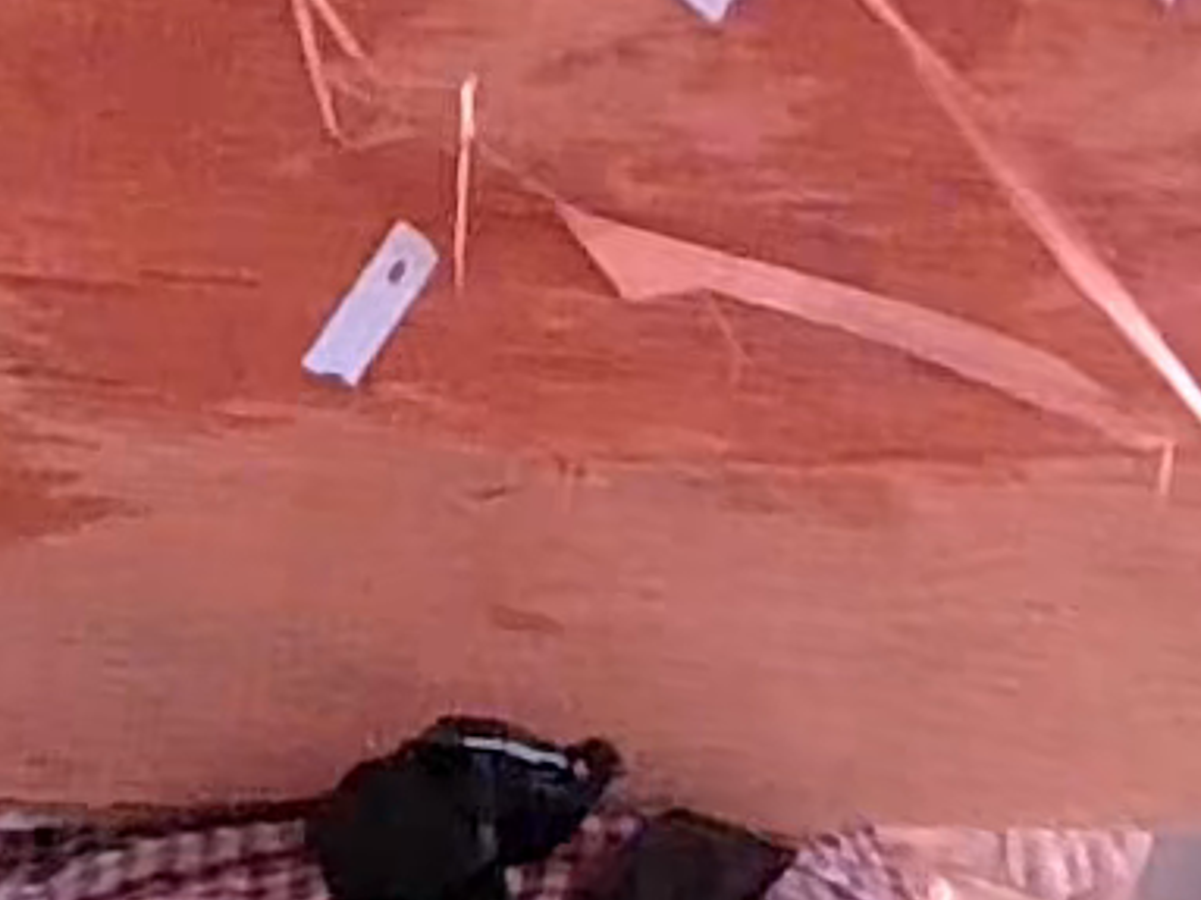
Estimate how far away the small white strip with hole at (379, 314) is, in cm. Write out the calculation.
Edges: (424, 234), (323, 380)
True size: about 4.3 cm
Size in the image = sqrt((424 - 323)^2 + (380 - 234)^2) = 178 px
Focal length: about 1840 px
Distance from the camera = focal length * true size / size in the image = 1840 * 4.3 / 178 = 44.4 cm
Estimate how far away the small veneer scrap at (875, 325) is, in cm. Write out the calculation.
Edges: (568, 231), (1175, 442)
True size: about 15.7 cm
Size in the image = sqrt((1175 - 568)^2 + (442 - 231)^2) = 643 px
Distance from the camera = focal length * true size / size in the image = 1840 * 15.7 / 643 = 44.9 cm
